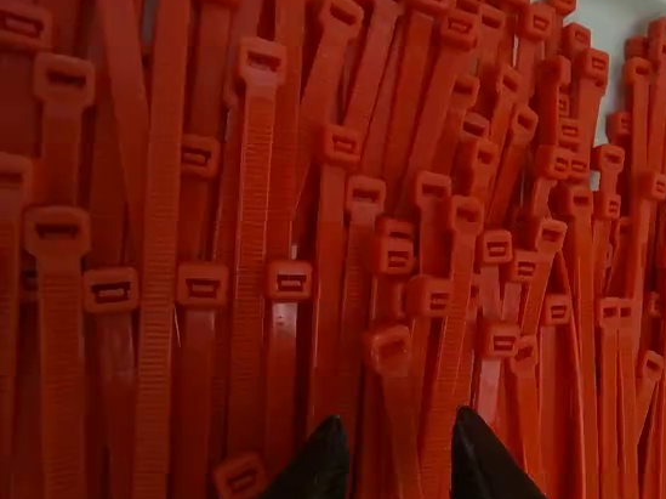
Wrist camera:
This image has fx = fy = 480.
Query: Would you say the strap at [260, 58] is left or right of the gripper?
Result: Left
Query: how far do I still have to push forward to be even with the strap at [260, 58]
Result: About 33 mm
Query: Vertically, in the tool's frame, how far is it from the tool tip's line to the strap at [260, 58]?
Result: 68 mm up
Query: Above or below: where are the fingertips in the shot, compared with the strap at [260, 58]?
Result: Below
